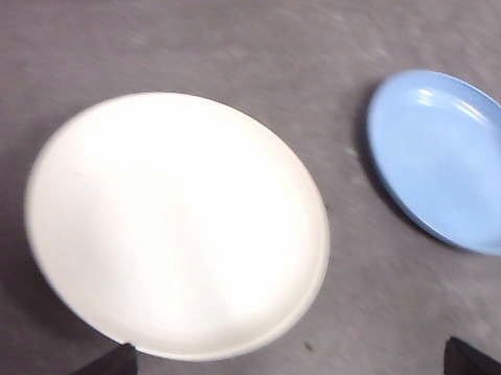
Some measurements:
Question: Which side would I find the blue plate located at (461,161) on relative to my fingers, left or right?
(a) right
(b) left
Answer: (a) right

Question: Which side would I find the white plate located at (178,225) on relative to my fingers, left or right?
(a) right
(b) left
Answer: (b) left

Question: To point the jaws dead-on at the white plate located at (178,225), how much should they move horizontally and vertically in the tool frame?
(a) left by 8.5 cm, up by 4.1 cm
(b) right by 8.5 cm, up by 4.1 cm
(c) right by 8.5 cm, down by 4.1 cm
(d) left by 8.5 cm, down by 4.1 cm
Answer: (d) left by 8.5 cm, down by 4.1 cm

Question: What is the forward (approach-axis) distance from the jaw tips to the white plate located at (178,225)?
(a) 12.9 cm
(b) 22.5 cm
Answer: (b) 22.5 cm

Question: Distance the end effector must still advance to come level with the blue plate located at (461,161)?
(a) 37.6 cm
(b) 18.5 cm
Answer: (a) 37.6 cm

